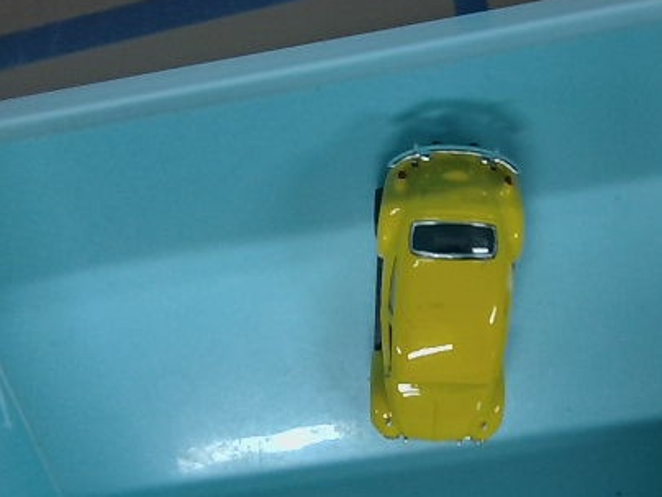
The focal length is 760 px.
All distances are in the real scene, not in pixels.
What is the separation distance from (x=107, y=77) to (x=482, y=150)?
12.1cm

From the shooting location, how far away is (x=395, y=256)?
0.230 meters

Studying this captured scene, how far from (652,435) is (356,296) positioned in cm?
12.6

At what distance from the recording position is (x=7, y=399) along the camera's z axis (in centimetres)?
29.7

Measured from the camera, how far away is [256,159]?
25.4cm

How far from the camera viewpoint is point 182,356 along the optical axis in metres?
0.287

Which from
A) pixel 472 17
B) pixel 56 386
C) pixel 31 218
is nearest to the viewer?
pixel 472 17

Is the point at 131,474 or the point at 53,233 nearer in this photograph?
the point at 53,233

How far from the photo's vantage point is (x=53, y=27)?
24.6 centimetres

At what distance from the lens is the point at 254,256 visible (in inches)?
10.53

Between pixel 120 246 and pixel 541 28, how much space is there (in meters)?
0.179

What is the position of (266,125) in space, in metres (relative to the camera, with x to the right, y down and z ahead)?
(-0.021, -0.039, 0.249)

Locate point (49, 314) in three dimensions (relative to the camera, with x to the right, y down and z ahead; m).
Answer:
(-0.101, 0.024, 0.284)

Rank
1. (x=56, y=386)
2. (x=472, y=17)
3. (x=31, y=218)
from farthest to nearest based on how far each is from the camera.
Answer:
1. (x=56, y=386)
2. (x=31, y=218)
3. (x=472, y=17)

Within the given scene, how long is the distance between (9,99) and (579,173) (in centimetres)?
18.6

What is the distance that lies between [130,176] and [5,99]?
4.5cm

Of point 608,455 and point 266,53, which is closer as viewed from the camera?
point 266,53

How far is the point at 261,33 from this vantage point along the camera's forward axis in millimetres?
240

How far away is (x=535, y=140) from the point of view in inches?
9.51

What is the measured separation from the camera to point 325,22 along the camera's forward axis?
0.237 m

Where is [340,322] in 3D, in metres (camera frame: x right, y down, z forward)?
(0.003, 0.027, 0.274)

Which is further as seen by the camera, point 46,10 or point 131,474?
point 131,474

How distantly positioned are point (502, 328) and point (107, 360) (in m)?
0.148
